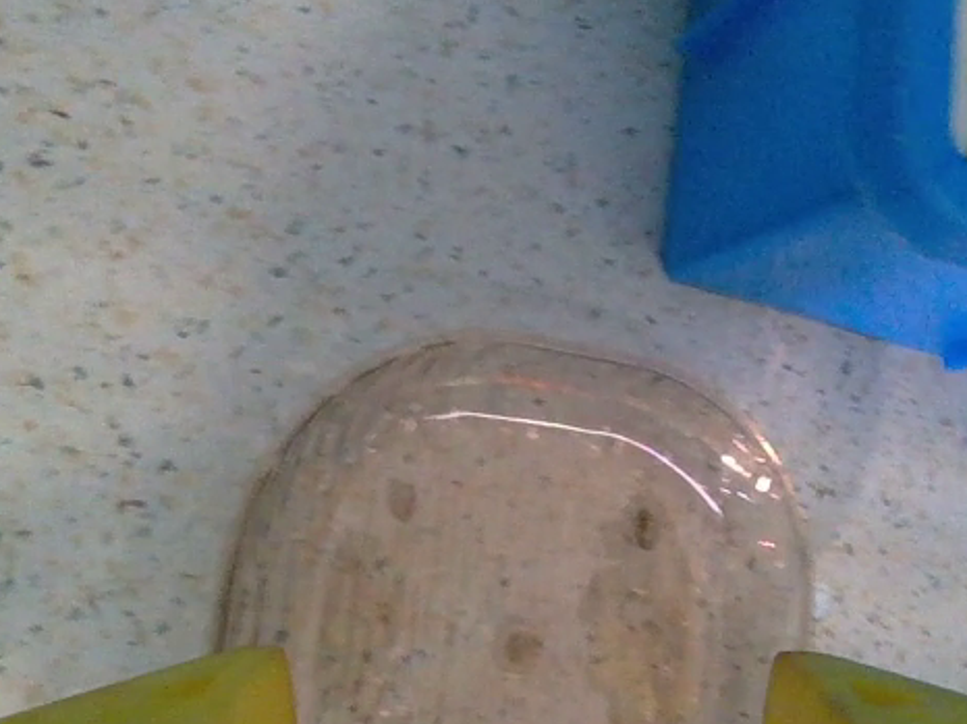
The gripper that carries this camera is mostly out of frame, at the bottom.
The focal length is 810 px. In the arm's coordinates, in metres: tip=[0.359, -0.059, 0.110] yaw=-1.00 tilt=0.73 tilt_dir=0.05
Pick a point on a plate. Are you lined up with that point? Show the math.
Plate: pixel (517, 627)
Where the gripper would land if it went straight down: (351, 605)
Offset right in the image ≈ 0.041 m
Offset up in the image ≈ -0.007 m
Image right, in the arm's axes = (cos(yaw), sin(yaw)) = (cos(-1.00), sin(-1.00)) = (0.540, -0.841)
Image up, in the arm's axes = (-sin(yaw), cos(yaw)) = (0.841, 0.540)
Move = offset right · image right + offset up · image up = 0.041 · (0.540, -0.841) + (-0.007) · (0.841, 0.540) = (0.016, -0.038) m
Goal = tip + move = (0.359, -0.059) + (0.016, -0.038) = (0.375, -0.097) m
Length of the move = √(0.016² + (-0.038)²) = 0.041 m
Lined up (within 0.02 m)? 0.041 ≥ 0.02, so no
